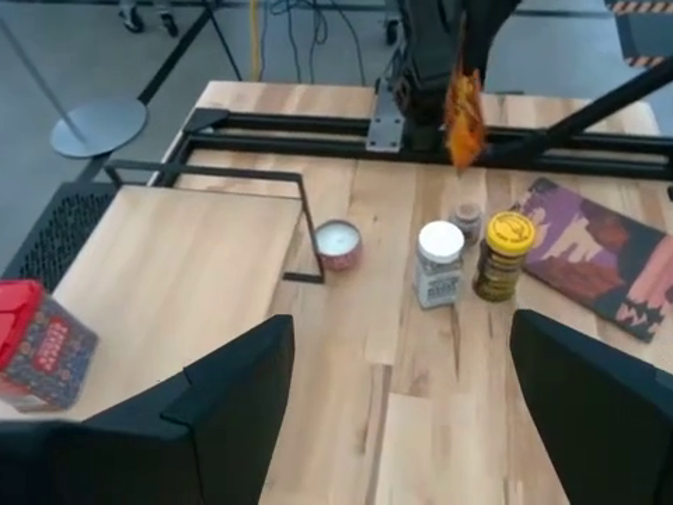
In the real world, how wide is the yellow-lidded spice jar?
4.4 cm
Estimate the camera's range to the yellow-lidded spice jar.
45.2 cm
